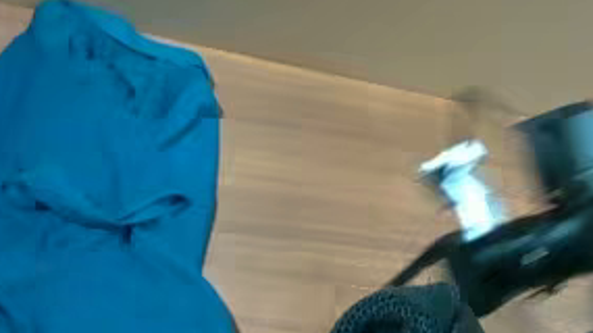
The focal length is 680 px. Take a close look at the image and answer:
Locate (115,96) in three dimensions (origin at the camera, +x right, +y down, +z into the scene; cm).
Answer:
(-18.3, -7.5, 74.9)

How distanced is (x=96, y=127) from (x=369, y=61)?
1.013ft

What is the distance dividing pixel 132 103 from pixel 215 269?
202mm

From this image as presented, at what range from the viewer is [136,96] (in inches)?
29.54

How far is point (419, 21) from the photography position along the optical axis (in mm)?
745

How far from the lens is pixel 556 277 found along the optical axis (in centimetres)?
49.2

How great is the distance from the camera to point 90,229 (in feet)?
2.170

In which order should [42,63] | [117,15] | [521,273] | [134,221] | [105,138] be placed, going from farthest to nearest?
[117,15]
[42,63]
[105,138]
[134,221]
[521,273]

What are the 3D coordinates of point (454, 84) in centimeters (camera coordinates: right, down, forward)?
(19.7, -10.2, 82.2)

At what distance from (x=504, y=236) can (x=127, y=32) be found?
509 mm

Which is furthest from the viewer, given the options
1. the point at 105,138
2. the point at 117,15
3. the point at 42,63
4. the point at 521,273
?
the point at 117,15

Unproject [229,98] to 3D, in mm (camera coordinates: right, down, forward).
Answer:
(-72, -78, 797)

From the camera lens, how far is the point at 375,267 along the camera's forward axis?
2.279 ft

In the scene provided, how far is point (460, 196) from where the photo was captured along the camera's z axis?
1.739 ft

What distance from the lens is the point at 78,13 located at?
2.602ft

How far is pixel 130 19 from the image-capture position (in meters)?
0.822

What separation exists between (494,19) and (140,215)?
416mm

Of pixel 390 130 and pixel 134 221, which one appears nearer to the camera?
pixel 134 221

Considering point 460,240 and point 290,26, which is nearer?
point 460,240

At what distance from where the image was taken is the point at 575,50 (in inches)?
29.07

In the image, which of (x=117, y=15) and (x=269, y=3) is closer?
(x=269, y=3)

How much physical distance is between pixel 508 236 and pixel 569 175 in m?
0.066

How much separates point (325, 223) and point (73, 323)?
0.242 m
